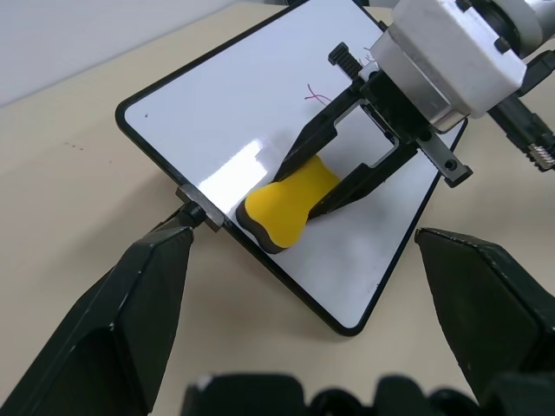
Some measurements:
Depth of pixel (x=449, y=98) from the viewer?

4.9 inches.

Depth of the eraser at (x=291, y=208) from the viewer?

7.7 inches.

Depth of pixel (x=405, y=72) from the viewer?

5.3 inches.

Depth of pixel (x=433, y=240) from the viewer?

3.8 inches.

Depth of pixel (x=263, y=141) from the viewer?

8.4 inches.

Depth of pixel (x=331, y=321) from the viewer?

7.8 inches.

